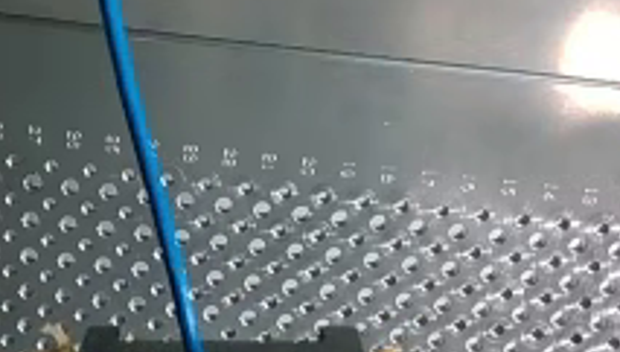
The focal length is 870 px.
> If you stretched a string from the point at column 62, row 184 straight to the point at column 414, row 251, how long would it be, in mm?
185mm or so.
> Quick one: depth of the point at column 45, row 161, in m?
0.439m, roughly.
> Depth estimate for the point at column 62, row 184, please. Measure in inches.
Looks like 17.4in.
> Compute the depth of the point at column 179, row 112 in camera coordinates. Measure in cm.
It's roughly 43.7cm from the lens.
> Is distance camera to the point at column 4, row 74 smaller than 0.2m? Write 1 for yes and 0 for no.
0
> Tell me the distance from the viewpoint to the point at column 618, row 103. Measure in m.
Estimated at 0.447m.
